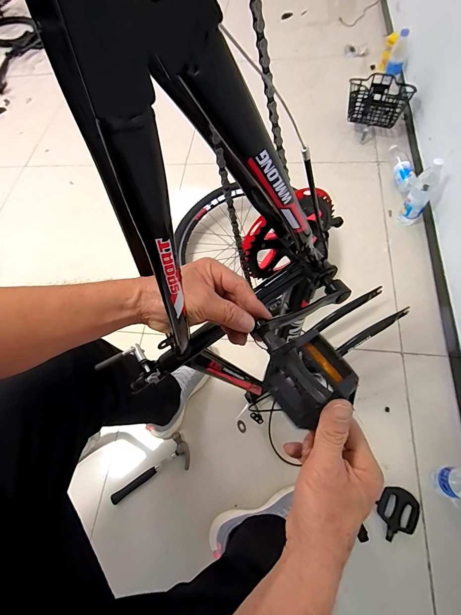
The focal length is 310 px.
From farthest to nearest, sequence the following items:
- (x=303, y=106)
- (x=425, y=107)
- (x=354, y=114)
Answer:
(x=303, y=106), (x=354, y=114), (x=425, y=107)

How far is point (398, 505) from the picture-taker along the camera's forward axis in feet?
2.41

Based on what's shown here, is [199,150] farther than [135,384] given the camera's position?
Yes

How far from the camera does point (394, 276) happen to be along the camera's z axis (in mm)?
1040

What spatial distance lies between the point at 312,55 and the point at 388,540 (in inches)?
83.24

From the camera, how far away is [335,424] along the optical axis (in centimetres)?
26.0

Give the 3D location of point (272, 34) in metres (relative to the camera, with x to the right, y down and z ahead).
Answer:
(0.237, -1.546, 1.757)

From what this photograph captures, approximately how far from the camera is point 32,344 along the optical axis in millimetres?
295

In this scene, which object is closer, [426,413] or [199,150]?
[426,413]

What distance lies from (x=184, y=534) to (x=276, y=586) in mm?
606

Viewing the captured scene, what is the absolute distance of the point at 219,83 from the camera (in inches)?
5.54

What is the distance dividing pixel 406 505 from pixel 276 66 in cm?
189.3

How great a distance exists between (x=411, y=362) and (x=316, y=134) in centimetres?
111.3

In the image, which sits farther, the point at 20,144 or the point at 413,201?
the point at 20,144

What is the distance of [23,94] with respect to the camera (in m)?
1.77

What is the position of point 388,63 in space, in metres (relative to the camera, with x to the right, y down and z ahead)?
(0.722, -1.111, 1.415)

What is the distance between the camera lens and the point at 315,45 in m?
1.72

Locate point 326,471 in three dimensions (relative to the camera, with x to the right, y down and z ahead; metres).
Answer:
(0.078, 0.133, 0.252)

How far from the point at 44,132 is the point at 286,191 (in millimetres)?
1842

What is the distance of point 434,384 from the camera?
83.4 centimetres

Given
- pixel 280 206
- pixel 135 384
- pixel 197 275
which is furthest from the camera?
pixel 135 384

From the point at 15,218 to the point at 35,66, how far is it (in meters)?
1.23

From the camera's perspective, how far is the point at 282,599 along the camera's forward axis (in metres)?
0.23
